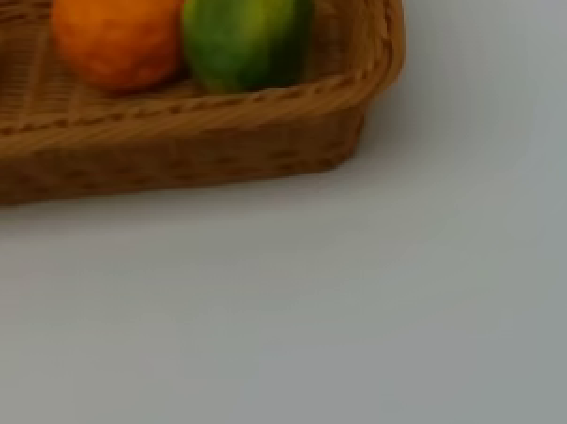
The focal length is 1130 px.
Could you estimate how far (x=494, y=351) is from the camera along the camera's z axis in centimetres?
46.4

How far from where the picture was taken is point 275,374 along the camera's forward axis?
475 millimetres

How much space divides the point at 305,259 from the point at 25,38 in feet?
0.794

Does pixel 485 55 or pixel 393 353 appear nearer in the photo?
pixel 393 353

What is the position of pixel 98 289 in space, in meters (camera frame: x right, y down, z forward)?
(-0.084, 0.036, 0.525)

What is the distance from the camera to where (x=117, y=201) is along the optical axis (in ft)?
1.857

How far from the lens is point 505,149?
0.549 metres

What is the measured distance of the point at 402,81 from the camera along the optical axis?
59.9cm

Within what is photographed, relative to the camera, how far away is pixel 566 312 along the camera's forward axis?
47.3 centimetres

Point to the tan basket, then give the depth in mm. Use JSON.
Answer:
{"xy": [100, 164], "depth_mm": 544}

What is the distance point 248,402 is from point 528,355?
117 mm

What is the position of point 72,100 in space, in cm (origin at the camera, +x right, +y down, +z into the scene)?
(-11.1, -5.9, 61.3)

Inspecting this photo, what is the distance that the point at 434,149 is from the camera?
55.7 centimetres

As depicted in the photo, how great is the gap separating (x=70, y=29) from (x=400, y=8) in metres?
0.170

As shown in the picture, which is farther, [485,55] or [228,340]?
[485,55]

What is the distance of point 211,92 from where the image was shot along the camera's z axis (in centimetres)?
57.5

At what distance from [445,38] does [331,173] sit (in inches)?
4.66
